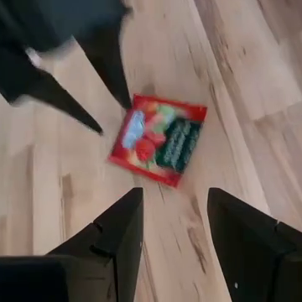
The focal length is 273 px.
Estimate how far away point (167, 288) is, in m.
0.187
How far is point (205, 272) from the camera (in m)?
0.177
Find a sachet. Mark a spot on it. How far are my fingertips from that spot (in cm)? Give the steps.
Where the fingertips would meet: at (179, 198), depth ≈ 10.9 cm
Sachet: at (159, 138), depth ≈ 21.8 cm
Forward = object depth − fingertip depth = 21.8 − 10.9 = 10.9 cm
Right of the fingertips ≈ -0.5 cm
Down from the fingertips ≈ -2.9 cm
Straight-line distance = √(forward² + right² + down²) = √(10.9² + (-0.5)² + (-2.9)²) = 11.3 cm
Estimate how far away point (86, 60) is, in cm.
30.3
